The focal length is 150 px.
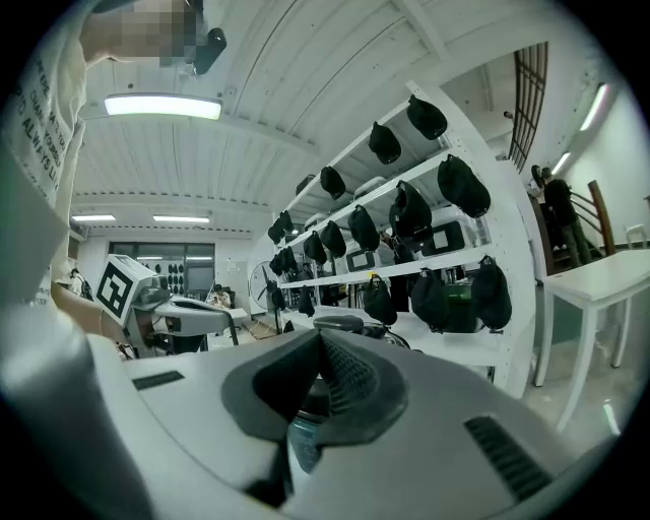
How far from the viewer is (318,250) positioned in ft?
3.651

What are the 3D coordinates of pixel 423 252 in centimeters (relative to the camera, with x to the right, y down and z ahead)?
(55.1, -2.3, 75.2)

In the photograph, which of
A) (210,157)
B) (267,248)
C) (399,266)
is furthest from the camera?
(267,248)

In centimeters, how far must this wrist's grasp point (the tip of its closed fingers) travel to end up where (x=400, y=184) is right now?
76.6

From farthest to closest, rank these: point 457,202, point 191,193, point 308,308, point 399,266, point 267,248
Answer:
point 267,248
point 191,193
point 308,308
point 399,266
point 457,202

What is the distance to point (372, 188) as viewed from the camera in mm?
1007

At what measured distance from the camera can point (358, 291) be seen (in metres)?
3.397

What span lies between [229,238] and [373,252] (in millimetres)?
4664

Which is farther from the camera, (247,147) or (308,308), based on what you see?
(247,147)

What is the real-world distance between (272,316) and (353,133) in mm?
4287

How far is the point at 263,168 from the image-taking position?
2216 millimetres

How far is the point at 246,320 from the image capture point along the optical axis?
386.3cm

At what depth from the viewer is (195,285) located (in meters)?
3.645

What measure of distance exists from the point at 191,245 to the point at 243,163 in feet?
11.191

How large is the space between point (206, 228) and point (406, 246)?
5.070 m

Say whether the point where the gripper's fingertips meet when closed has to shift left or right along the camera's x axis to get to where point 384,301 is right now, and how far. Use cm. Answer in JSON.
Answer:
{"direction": "right", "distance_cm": 30.3}

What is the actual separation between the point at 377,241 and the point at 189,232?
5119 mm

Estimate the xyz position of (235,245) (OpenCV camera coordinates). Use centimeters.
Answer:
(-269.7, -35.2, 439.4)

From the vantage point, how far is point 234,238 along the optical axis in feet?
14.521

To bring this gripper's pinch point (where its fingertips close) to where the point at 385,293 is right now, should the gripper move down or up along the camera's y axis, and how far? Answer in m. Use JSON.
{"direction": "down", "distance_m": 0.123}

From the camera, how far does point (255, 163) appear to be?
207.5 cm

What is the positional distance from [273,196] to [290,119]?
70.76 inches

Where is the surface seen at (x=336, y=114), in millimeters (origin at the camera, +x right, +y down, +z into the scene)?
(177, -1726, 1463)

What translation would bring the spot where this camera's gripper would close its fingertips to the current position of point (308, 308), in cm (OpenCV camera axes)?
(-11.0, 38.2, 114.6)

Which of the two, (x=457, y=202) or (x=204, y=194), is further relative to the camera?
(x=204, y=194)

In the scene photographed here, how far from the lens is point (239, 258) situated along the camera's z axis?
437.1cm

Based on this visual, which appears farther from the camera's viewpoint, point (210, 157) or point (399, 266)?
point (210, 157)
